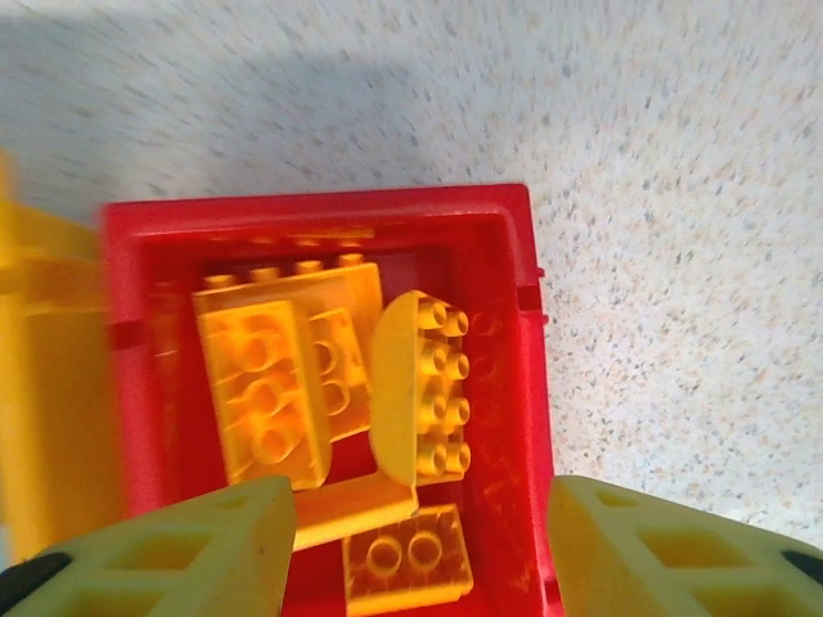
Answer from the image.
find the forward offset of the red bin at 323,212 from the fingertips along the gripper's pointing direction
2.7 in
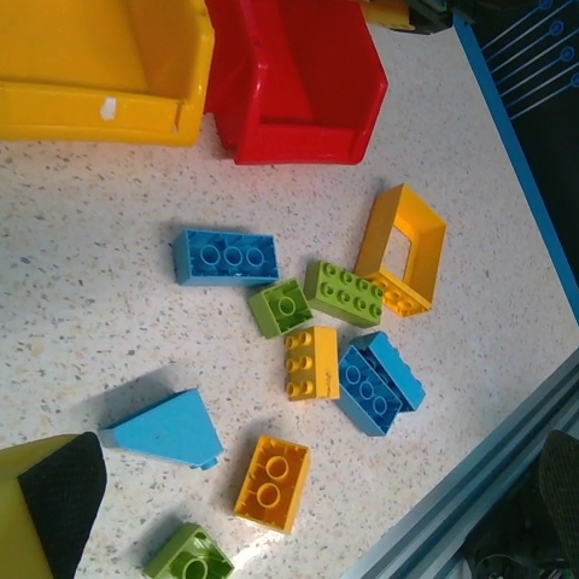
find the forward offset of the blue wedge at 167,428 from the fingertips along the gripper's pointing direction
4.4 in
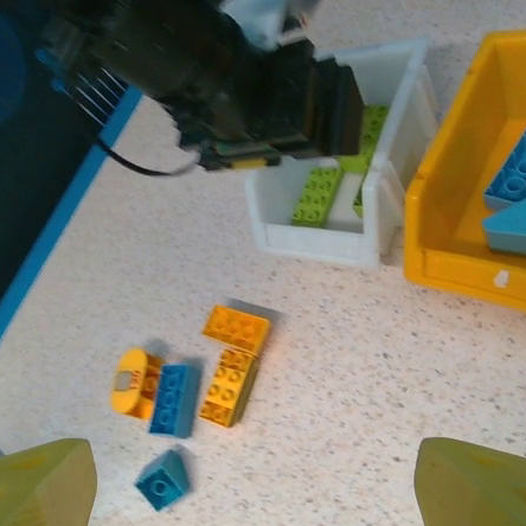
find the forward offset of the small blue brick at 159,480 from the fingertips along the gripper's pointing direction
8.0 in
